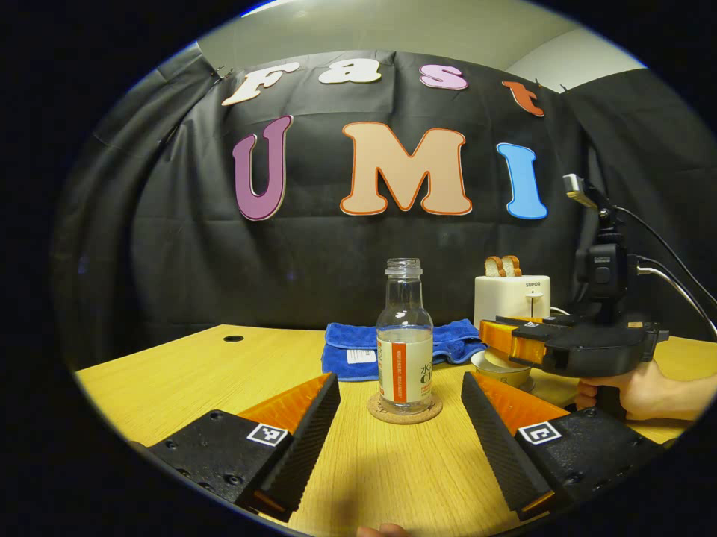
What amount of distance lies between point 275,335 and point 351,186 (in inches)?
19.38

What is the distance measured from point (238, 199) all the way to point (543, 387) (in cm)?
86.0

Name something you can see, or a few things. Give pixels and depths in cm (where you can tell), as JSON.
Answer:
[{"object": "teacup", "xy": [498, 371], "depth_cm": 22.2}, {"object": "water bottle", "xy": [405, 350]}]

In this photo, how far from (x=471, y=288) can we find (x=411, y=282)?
445 mm

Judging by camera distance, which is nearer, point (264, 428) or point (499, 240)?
point (264, 428)

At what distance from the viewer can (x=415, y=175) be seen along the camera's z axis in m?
0.593

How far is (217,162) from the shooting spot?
64.5cm

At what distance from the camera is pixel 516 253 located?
580 mm

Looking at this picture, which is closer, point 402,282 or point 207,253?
point 402,282

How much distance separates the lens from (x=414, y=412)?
0.221 meters

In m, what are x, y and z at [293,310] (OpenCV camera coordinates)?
(-0.186, 0.131, 0.645)

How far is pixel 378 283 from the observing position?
625mm

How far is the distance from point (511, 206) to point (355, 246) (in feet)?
1.549

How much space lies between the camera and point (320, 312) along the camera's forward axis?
2.102 feet

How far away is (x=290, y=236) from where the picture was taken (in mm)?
633

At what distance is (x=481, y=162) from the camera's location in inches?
23.21

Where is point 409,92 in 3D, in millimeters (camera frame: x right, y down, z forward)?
(135, -682, 590)

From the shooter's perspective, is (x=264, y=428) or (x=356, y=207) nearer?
(x=264, y=428)
